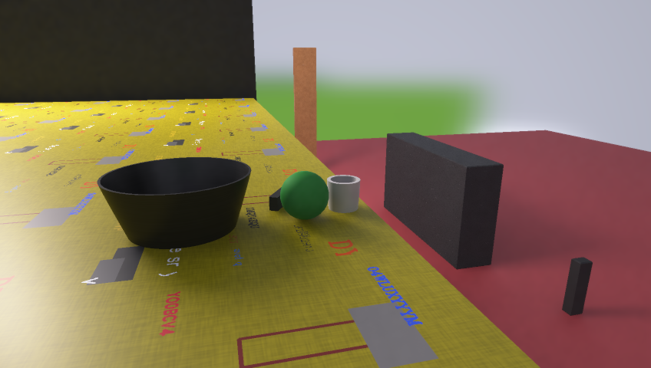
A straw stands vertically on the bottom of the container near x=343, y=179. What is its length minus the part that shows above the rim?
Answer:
2.4 cm
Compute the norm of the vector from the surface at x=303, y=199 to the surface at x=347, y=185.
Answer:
5.0 cm
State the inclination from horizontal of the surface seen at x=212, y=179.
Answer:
72°
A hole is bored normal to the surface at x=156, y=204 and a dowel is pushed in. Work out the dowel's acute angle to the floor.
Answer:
17°
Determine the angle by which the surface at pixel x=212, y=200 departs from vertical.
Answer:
17°
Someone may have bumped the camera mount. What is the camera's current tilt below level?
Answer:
17°
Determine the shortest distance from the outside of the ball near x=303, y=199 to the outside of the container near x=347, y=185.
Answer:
0.8 cm
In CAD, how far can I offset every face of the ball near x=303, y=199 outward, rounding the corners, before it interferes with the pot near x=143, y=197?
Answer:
2.9 cm
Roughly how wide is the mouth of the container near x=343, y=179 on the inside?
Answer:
2.5 cm
